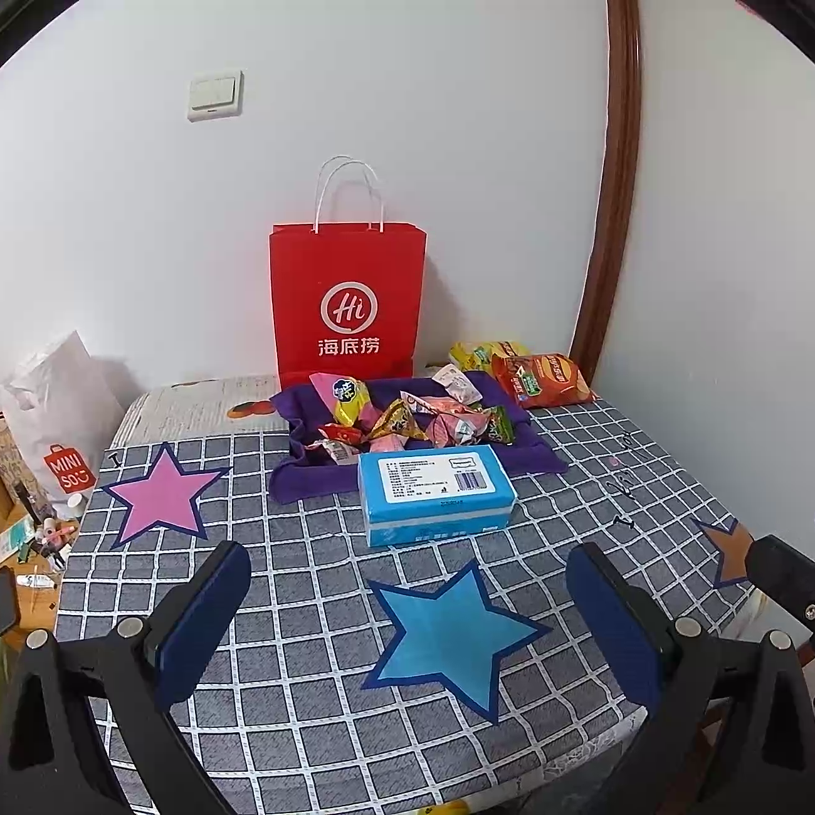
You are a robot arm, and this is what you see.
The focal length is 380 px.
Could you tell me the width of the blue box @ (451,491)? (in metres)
0.098 metres

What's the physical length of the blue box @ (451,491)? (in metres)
0.159 metres

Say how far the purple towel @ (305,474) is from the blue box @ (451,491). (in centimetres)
16.7 centimetres

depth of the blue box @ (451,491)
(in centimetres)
38.7 centimetres

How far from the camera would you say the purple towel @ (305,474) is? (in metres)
0.428 metres

